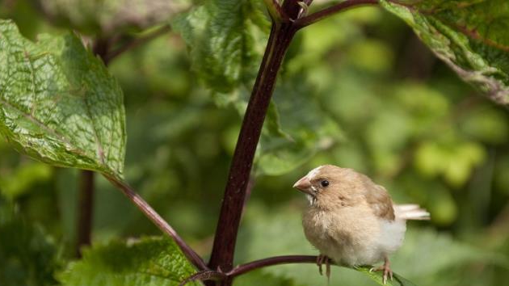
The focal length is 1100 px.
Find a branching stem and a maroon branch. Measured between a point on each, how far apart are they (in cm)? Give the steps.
Branching stem: pixel (247, 155), depth ~ 58.9 cm
Maroon branch: pixel (158, 221), depth ~ 60.8 cm
Gap across the image ~ 6.0 cm
Depth gap = 60.8 - 58.9 = 1.9 cm
Distance = sqrt(gap across the image**2 + depth gap**2) = sqrt(6.0**2 + 1.9**2) = 6.3 cm
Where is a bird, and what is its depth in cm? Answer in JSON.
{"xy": [353, 218], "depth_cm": 66.4}
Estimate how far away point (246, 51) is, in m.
0.663
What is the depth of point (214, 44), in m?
0.653
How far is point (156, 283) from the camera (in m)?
0.575
